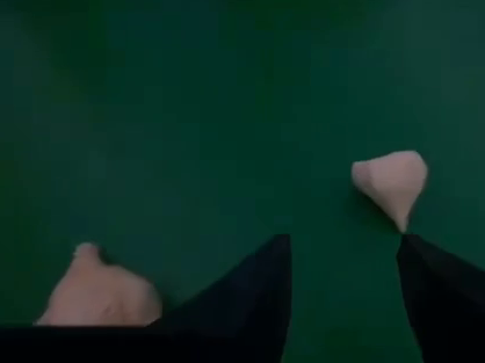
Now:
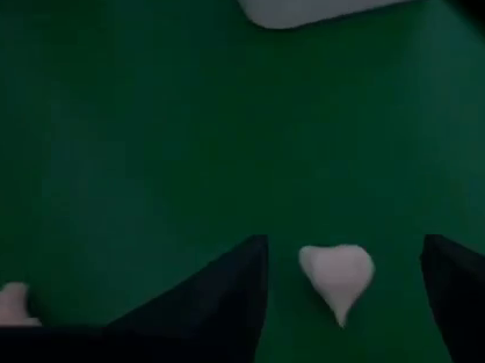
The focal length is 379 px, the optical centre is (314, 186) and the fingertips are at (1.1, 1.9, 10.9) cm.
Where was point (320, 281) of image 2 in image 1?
[377, 189]
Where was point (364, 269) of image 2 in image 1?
[419, 173]
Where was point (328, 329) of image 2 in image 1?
[391, 236]
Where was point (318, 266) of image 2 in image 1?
[374, 175]
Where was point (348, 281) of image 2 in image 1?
[404, 186]
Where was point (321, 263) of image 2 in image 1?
[377, 173]
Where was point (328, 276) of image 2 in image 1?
[385, 184]
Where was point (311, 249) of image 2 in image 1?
[363, 163]
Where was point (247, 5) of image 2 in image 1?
out of view
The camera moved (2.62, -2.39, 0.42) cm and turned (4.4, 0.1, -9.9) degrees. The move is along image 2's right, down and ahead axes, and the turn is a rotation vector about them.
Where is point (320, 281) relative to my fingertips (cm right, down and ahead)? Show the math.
Same point in image 1: (377, 189)
Lens distortion: small
Corrected for the turn = (377, 189) rotated by (-4.4, -0.1, 9.9) degrees = (373, 229)
Disparity in x = 373 - 320 = 53 px
Pixels from centre = 373 - 314 = 59 px
Depth = (focal length * move right - pixels from centre * move ahead) / disparity = (379 * 2.62 - 59 * 0.42) / 53 = (992.98 - 24.78) / 53 = 968.2 / 53 = 18.3 cm
Right of the camera = (x - centre x) * depth / focal length = (320 - 314) * 18.3 / 379 = 0.3 cm
Down from the camera = (y - centre y) * depth / focal length = (281 - 186) * 18.3 / 379 = 4.6 cm
Offset = (right, down, depth) - fingertips = (0.3, 4.6, 18.3) - (1.1, 1.9, 10.9) = (-0.8, 2.7, 7.4) cm
Between the fingers? no
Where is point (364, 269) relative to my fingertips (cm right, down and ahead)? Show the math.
Same point in image 1: (419, 173)
Lens distortion: small
Corrected for the turn = (419, 173) rotated by (-4.4, -0.1, 9.9) degrees = (417, 220)
Disparity in x = 417 - 364 = 53 px
Pixels from centre = 417 - 314 = 103 px
Depth = (focal length * move right - pixels from centre * move ahead) / disparity = (379 * 2.62 - 103 * 0.42) / 53 = (992.98 - 43.26) / 53 = 949.72 / 53 = 17.9 cm
Right of the camera = (x - centre x) * depth / focal length = (364 - 314) * 17.9 / 379 = 2.4 cm
Down from the camera = (y - centre y) * depth / focal length = (269 - 186) * 17.9 / 379 = 3.9 cm
Offset = (right, down, depth) - fingertips = (2.4, 3.9, 17.9) - (1.1, 1.9, 10.9) = (1.3, 2.0, 7.0) cm
Between the fingers? no
